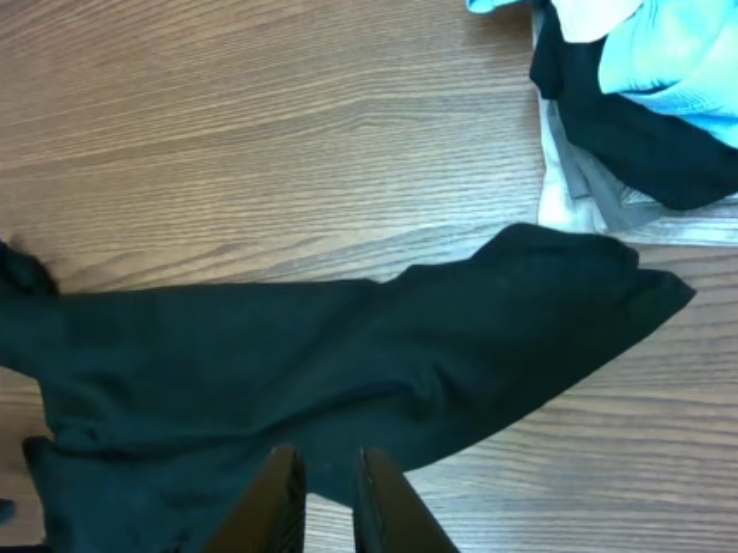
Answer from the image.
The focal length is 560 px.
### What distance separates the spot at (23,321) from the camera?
18 in

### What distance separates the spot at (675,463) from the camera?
15 in

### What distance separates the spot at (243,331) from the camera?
17 in

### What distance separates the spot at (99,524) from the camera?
18 in

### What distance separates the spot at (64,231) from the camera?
19 in

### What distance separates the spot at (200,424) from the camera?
17 in

